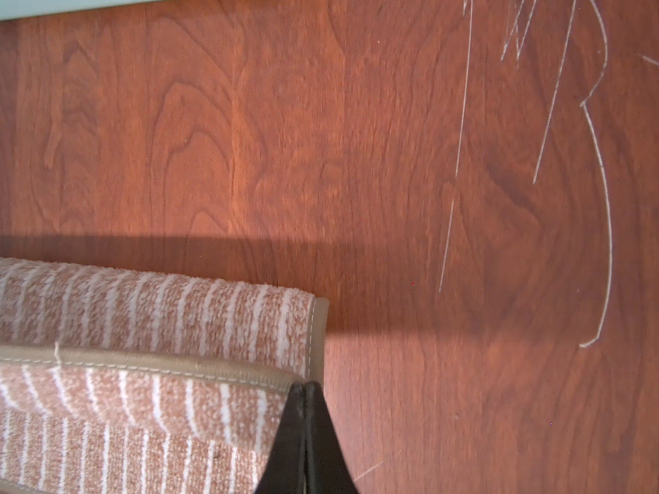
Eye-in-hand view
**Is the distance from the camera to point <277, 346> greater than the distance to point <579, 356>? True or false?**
False

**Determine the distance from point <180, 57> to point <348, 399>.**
Roughly 21 centimetres.

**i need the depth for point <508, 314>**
The camera is 15 centimetres from point <508, 314>.

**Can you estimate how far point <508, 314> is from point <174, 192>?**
Straight line: 20 centimetres.

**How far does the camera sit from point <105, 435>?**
Roughly 15 centimetres.

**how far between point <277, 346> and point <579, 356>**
It comes to 15 centimetres.

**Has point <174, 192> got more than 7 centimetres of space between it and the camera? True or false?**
True

